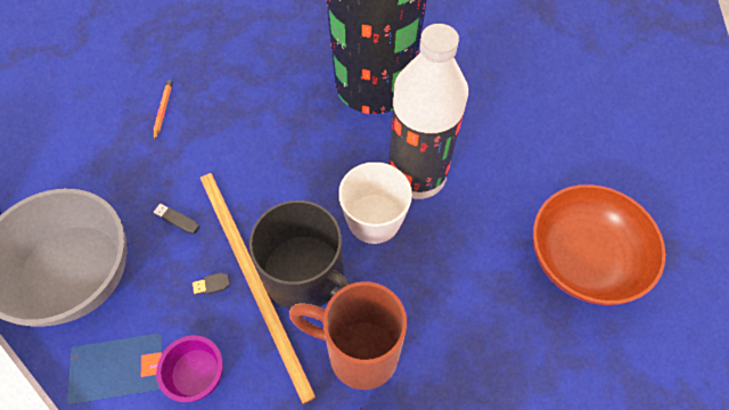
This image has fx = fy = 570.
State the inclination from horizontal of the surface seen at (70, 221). 61°
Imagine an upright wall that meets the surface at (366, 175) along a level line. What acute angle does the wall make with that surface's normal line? 83°
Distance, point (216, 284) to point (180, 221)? 83 mm
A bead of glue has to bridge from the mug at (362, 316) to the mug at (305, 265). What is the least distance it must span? 7 mm
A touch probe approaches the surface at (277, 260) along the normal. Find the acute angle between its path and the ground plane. 89°
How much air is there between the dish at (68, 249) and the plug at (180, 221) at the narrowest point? 41 mm
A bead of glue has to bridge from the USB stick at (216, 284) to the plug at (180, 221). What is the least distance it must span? 52 mm
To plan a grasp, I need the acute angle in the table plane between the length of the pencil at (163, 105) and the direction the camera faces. 3°
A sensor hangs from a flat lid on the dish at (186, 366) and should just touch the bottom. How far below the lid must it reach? 21 mm
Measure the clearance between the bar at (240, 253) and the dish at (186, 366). 51 mm
